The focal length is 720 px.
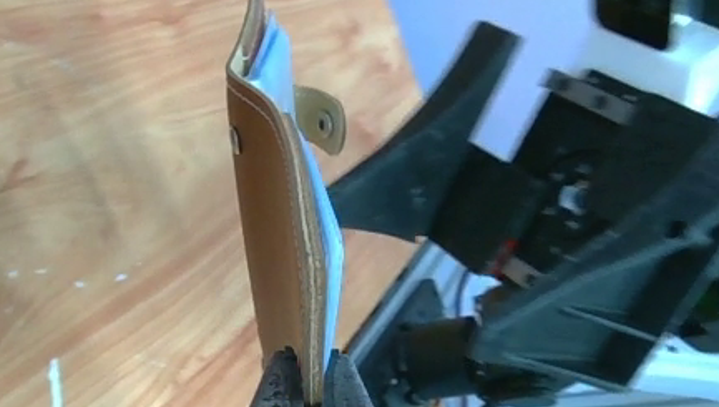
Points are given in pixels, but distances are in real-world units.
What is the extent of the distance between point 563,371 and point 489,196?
0.097 m

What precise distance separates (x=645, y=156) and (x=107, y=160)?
0.826ft

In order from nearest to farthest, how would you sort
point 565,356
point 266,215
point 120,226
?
1. point 266,215
2. point 565,356
3. point 120,226

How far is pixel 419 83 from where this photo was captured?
81.9cm

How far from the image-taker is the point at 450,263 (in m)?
0.715

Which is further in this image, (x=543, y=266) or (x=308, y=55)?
(x=308, y=55)

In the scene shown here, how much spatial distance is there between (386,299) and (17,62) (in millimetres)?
347

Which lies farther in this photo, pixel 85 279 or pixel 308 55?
pixel 308 55

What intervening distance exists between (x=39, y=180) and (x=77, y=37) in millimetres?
86

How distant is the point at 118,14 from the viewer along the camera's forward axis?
0.402 metres

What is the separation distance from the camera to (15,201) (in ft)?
1.023

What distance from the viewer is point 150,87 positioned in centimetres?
40.8

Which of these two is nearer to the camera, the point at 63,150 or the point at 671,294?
the point at 671,294

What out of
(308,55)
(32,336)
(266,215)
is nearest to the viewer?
(266,215)

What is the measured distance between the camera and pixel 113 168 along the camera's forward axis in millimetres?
368

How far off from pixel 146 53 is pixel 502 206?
0.224 meters

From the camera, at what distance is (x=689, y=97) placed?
30.3cm

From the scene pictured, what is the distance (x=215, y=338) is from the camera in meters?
0.402

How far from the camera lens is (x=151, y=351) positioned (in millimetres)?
358

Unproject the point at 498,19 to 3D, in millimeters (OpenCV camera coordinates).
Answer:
(142, -187, 770)

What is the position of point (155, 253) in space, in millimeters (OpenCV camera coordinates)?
(-109, 27, 378)

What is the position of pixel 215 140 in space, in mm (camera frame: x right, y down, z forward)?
(-90, -38, 447)

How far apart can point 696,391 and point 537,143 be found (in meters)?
0.306
